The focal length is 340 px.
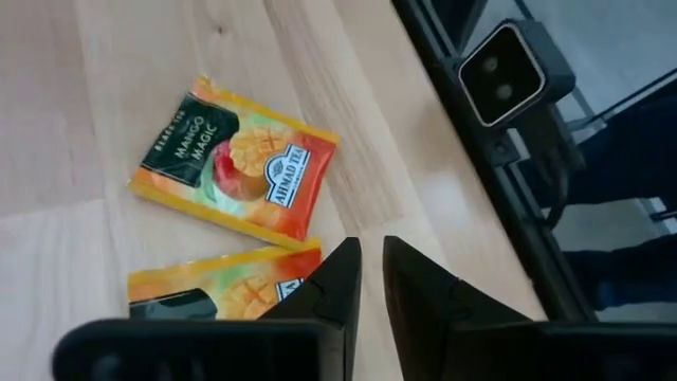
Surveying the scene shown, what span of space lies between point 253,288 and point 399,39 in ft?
0.60

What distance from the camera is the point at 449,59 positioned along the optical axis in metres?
0.22

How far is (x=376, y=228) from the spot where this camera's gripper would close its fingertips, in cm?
6.0

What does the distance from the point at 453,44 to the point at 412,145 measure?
8.9 centimetres

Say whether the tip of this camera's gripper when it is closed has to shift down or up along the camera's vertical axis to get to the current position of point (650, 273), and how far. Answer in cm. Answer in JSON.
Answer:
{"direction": "down", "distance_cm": 13.1}

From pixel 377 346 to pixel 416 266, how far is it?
0.08 metres

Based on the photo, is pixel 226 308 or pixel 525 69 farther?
pixel 525 69

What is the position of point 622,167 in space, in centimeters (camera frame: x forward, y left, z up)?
(62.5, -51.8, 4.8)

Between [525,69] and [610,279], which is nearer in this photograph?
[525,69]

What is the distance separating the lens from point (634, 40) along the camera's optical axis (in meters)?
1.72

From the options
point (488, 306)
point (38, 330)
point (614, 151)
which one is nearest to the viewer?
point (488, 306)

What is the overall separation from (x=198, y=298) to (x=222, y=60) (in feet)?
0.39

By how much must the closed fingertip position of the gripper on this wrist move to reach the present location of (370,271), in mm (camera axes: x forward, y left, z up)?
(50, -3, -17)

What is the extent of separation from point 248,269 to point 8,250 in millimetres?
83

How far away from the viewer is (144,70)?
16.3cm

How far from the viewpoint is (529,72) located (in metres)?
0.17

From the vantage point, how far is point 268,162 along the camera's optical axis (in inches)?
6.26

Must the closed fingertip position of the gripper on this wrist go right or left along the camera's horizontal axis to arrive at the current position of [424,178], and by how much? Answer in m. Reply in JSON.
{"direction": "right", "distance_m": 0.036}

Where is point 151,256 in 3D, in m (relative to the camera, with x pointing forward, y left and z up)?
(0.134, 0.075, -0.025)

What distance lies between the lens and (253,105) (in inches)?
6.76

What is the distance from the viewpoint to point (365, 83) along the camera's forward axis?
20.4 centimetres

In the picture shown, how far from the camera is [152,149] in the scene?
146mm

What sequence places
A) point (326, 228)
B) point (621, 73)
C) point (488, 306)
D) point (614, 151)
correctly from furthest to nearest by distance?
point (621, 73) > point (614, 151) > point (326, 228) > point (488, 306)

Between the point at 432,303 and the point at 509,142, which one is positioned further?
the point at 509,142

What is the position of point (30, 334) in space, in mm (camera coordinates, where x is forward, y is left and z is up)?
(114, 104, -47)

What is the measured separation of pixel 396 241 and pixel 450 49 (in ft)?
0.58

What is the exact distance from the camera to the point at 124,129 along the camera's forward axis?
0.15 metres
